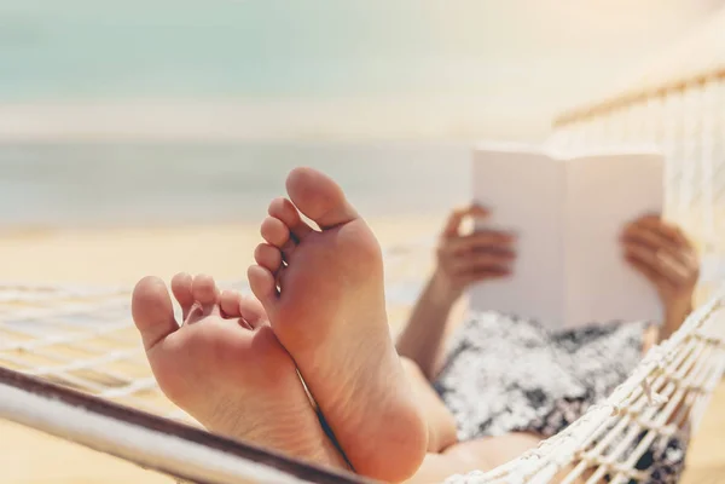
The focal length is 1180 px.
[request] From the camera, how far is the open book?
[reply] 1436 millimetres
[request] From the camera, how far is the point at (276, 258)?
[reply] 1084 millimetres
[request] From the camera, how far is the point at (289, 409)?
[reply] 1049 millimetres
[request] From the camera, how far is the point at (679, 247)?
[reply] 1380 millimetres
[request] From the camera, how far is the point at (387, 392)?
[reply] 1081 millimetres
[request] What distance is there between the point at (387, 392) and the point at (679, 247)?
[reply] 478 millimetres
